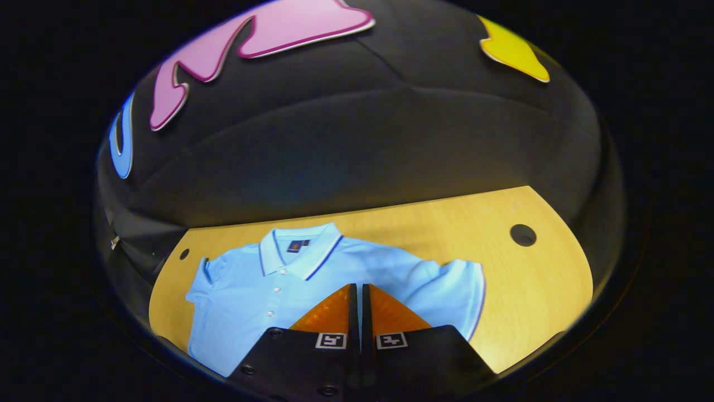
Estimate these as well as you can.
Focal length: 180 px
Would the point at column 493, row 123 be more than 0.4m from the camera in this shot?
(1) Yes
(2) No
2
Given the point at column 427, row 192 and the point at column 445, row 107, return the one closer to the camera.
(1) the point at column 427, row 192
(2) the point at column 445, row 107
2
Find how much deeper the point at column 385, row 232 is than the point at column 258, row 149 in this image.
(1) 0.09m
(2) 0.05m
1
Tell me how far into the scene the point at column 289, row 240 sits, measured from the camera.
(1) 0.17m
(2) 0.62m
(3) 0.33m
3
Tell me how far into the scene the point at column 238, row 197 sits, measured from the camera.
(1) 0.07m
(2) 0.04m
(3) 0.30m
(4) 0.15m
3
